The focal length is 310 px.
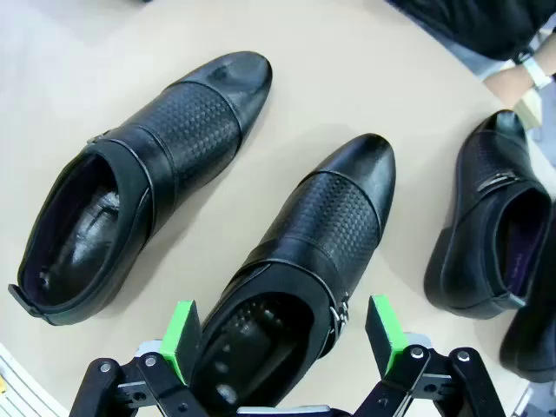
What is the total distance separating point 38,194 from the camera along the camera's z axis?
236 millimetres

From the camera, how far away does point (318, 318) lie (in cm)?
16.5

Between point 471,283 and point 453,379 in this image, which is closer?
point 453,379

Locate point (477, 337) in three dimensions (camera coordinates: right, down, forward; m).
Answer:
(0.218, 0.136, 0.279)

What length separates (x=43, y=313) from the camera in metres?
0.14

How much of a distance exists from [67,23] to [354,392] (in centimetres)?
50.6

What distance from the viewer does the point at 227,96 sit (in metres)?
0.23

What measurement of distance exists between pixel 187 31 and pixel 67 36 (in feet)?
0.49

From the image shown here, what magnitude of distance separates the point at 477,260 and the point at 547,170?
286mm

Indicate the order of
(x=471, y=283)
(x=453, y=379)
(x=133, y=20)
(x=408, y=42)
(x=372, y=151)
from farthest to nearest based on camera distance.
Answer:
(x=408, y=42)
(x=133, y=20)
(x=372, y=151)
(x=471, y=283)
(x=453, y=379)

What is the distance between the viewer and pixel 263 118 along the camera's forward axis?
0.912 feet

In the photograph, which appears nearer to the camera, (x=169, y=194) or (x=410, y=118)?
(x=169, y=194)

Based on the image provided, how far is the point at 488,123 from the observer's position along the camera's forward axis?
30.7cm

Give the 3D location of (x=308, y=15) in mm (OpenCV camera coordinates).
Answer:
(34, -224, 306)

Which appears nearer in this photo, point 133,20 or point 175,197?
point 175,197

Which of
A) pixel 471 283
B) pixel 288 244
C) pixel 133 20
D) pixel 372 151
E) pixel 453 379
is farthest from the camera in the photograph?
pixel 133 20

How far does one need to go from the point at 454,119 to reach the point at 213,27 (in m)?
0.29

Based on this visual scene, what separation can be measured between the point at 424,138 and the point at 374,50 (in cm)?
11.4

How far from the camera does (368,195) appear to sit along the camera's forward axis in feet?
0.78

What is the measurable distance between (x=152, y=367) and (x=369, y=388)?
0.24 metres

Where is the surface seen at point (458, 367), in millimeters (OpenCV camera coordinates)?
(58, 50, 82)

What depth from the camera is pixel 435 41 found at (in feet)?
1.09

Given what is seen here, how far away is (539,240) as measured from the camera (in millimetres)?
217
